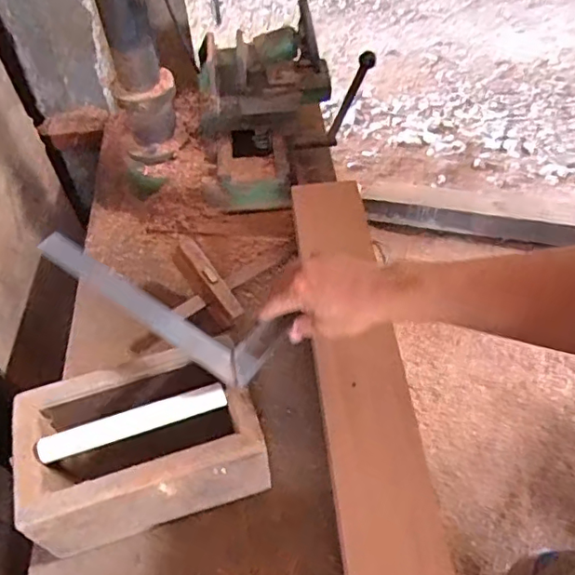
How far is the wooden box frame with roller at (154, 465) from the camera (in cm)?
64.4
